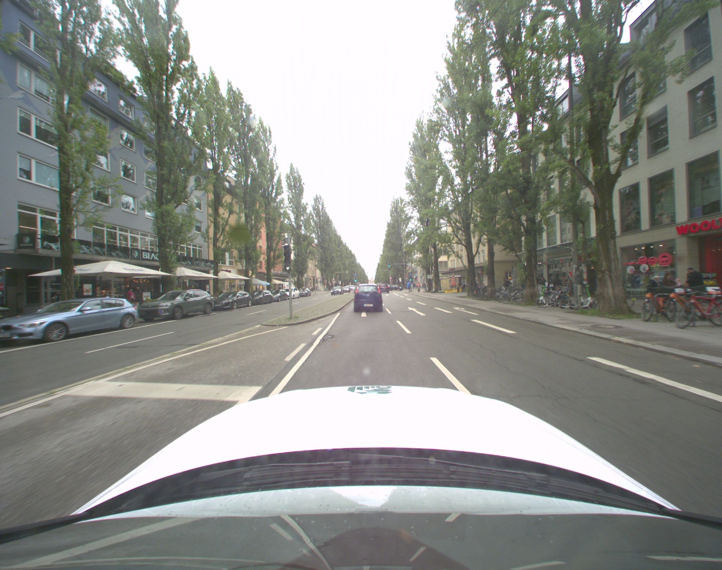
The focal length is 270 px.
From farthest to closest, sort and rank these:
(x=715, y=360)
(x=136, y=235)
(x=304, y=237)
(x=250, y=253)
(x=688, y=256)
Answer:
(x=304, y=237) → (x=250, y=253) → (x=136, y=235) → (x=688, y=256) → (x=715, y=360)

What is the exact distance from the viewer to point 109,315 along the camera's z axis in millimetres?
11069

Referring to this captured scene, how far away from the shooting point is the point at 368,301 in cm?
1481

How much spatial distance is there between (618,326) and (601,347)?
3.44 meters

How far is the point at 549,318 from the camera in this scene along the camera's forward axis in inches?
434

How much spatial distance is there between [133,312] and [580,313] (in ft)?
65.8

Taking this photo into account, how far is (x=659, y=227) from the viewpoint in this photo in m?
15.6

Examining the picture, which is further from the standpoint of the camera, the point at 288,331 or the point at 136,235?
the point at 136,235

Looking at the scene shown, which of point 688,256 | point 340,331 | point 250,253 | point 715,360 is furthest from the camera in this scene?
point 250,253

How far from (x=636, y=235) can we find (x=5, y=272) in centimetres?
3853

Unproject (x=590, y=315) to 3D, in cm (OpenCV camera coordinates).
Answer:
(924, 131, 1110)

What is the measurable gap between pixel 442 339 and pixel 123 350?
8602mm

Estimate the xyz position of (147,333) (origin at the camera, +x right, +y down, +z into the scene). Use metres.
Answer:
(-8.27, 1.88, 10.23)

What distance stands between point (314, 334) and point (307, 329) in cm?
109

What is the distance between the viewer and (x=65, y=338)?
9.47m

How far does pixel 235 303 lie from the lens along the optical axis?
21259 millimetres

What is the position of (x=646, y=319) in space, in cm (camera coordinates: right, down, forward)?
(961, 120, 926)

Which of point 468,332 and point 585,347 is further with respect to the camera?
point 468,332

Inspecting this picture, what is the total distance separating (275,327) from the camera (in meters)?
9.84

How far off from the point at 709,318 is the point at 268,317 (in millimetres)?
17164

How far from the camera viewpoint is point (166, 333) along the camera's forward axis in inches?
405

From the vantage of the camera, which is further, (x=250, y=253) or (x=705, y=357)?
(x=250, y=253)

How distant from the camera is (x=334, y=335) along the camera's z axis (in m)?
8.37
